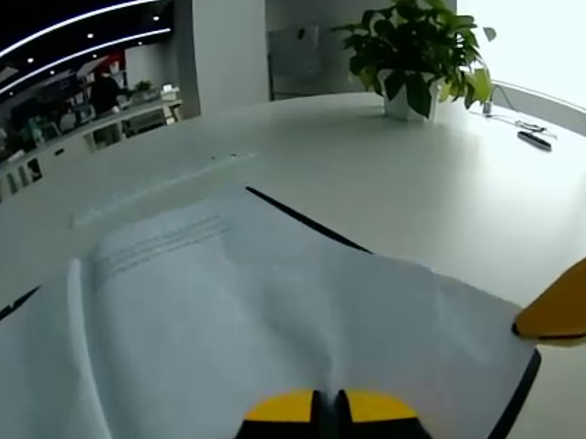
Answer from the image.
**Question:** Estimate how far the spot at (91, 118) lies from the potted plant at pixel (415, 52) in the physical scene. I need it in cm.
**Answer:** 443 cm.

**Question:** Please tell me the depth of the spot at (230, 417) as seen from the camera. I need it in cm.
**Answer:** 10 cm.

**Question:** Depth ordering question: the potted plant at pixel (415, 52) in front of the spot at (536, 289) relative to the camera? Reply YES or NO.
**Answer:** NO.

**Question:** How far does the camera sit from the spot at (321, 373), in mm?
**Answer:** 121 mm.

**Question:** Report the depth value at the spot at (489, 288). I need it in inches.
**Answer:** 6 in.

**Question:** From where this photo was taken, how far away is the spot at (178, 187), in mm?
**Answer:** 368 mm.

